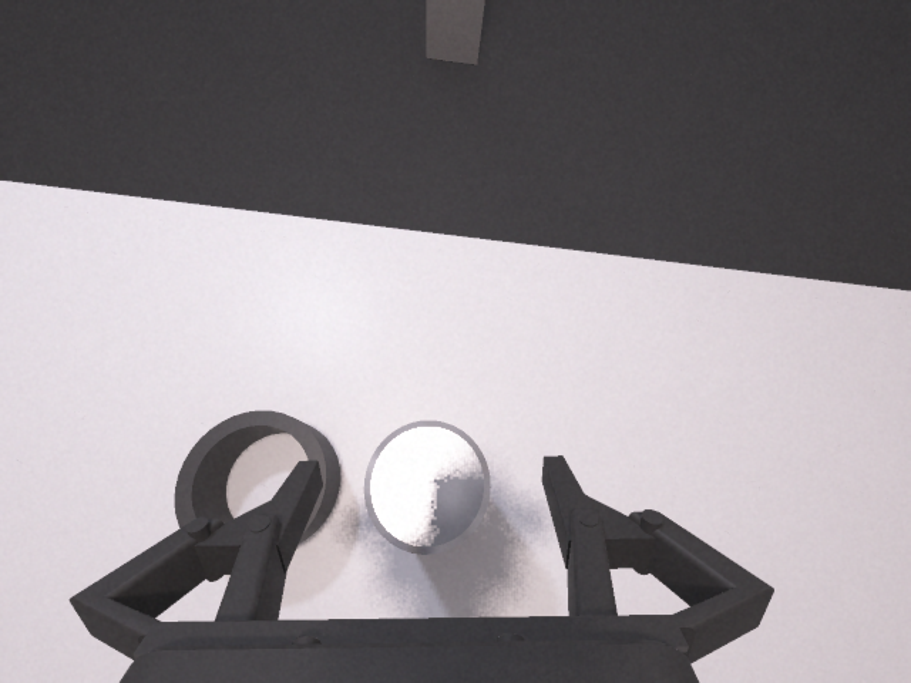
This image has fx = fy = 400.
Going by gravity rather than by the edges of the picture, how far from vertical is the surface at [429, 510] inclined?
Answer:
90°
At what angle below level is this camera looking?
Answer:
70°
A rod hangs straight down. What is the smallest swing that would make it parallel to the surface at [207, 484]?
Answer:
0°
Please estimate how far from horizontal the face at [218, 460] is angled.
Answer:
90°
